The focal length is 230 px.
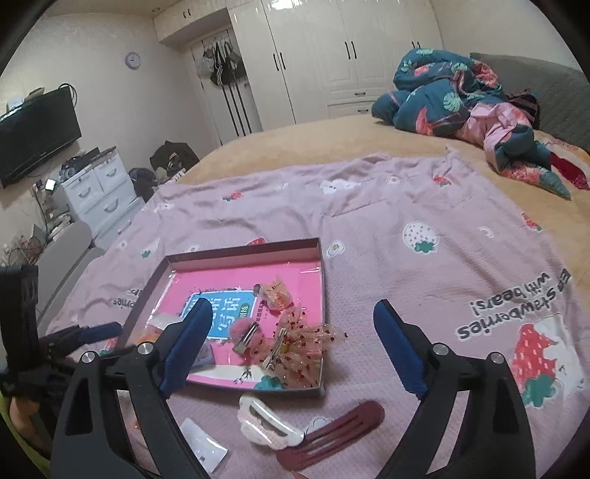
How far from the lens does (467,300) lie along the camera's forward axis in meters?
0.221

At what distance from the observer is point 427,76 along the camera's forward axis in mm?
752

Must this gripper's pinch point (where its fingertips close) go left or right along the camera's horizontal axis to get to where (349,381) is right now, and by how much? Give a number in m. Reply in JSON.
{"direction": "right", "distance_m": 0.057}

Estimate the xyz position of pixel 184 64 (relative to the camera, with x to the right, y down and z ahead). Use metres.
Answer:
(-1.593, -2.606, 2.249)

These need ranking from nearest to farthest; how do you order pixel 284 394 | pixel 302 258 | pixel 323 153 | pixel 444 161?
pixel 284 394 → pixel 302 258 → pixel 444 161 → pixel 323 153

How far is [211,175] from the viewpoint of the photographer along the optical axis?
90.4 centimetres

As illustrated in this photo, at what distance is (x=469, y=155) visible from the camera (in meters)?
0.587

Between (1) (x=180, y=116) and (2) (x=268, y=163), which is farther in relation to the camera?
(1) (x=180, y=116)

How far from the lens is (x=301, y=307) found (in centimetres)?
29.1

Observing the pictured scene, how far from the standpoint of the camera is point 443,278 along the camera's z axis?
0.256m

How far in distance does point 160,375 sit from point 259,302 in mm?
254

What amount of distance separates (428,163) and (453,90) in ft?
1.878

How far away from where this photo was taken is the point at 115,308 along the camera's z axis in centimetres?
35.3

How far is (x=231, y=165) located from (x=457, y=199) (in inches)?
34.78

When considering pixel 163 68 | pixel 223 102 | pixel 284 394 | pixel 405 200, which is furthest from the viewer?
pixel 223 102

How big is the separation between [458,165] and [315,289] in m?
0.529

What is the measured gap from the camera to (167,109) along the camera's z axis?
6.868 feet

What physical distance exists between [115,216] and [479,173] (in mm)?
1876

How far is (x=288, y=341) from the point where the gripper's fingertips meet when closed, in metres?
0.105

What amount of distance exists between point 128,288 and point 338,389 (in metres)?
0.448

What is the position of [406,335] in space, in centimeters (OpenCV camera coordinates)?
(4.8, 4.0, 8.1)

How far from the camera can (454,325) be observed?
0.204 m

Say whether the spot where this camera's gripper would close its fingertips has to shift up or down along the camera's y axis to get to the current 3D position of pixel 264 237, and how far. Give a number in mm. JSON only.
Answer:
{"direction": "up", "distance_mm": 46}

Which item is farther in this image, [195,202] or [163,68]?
[163,68]

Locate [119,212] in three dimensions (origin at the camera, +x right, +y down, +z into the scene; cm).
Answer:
(-120.2, -20.9, 122.2)

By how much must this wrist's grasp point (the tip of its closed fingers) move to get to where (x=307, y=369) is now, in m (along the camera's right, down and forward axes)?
(0.012, 0.084, 0.061)
